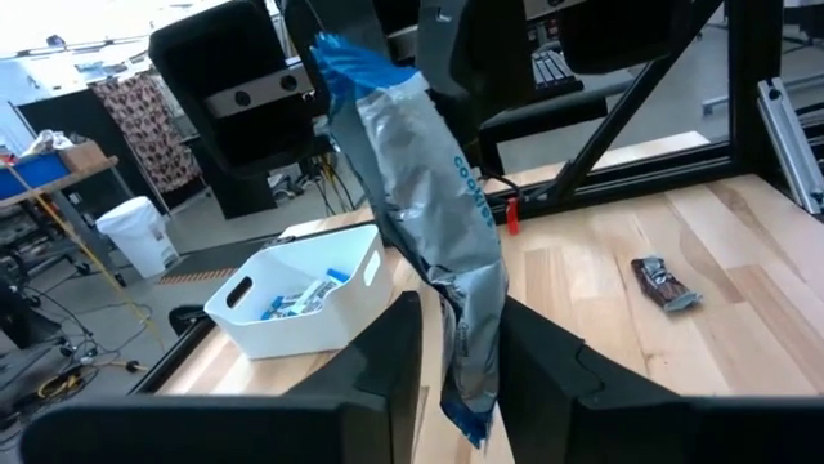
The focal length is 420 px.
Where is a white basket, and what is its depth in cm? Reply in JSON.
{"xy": [348, 250], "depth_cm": 54.2}
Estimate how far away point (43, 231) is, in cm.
403.9
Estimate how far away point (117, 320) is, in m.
3.07
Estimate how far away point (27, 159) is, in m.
3.27
